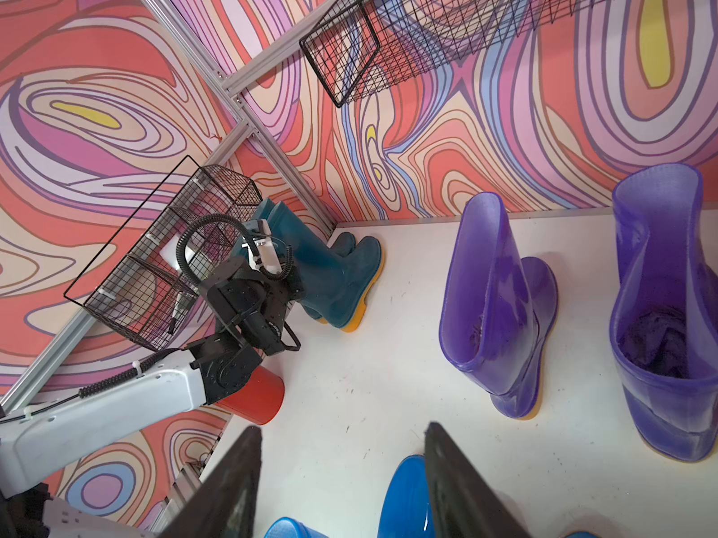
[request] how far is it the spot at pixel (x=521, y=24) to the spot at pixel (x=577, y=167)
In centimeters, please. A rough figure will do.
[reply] 24 centimeters
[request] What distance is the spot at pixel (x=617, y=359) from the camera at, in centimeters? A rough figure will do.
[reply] The spot at pixel (x=617, y=359) sits about 19 centimeters away.
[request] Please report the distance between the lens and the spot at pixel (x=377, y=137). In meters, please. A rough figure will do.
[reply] I'd say 0.68 meters.
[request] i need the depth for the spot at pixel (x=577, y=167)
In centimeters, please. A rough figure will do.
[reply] About 54 centimeters.
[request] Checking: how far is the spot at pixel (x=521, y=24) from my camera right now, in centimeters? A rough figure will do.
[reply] 43 centimeters from the camera.
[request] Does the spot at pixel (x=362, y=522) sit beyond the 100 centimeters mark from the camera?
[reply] No
